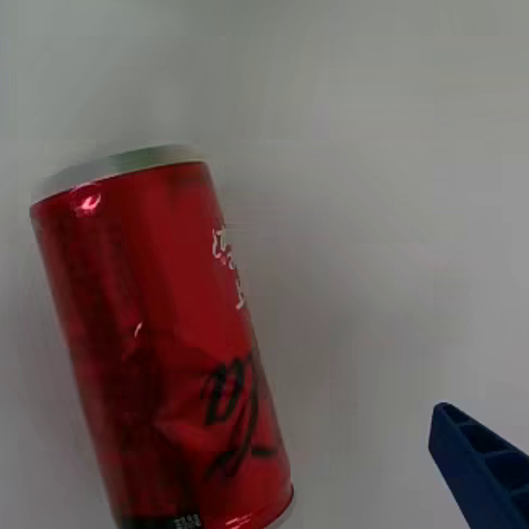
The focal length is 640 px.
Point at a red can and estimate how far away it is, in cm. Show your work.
Location: (166, 352)
Endpoints: (76, 378), (253, 331)
Apparent span = √((253 - 76)² + (378 - 331)²) = 183 px
Physical span ≈ 5.0 cm
Distance from the camera = focal length · physical span / apparent span = 640 · 5.0 / 183 = 17.5 cm
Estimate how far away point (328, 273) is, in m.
0.22
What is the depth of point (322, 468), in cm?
22.0
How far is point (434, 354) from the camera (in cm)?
23.1
